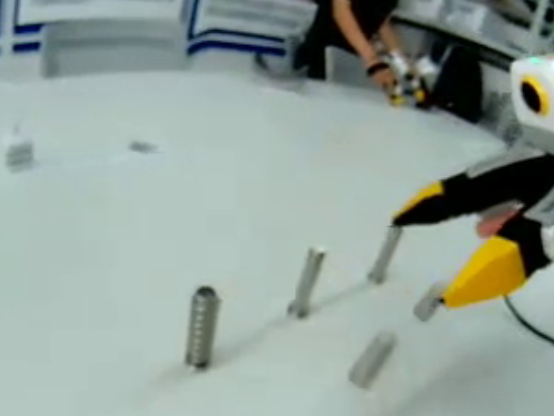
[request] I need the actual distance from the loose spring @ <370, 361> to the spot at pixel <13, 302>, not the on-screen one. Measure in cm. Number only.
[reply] 26
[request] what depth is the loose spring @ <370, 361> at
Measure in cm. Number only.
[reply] 25
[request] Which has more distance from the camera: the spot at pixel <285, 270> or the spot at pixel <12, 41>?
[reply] spot at pixel <12, 41>
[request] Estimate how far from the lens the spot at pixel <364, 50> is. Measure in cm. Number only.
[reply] 135
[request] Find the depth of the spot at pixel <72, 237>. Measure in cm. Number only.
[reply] 31
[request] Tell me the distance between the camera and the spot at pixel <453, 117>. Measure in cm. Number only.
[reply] 161
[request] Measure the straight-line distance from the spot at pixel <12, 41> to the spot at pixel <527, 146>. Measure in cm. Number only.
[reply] 215
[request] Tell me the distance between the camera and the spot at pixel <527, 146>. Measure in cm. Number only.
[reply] 24
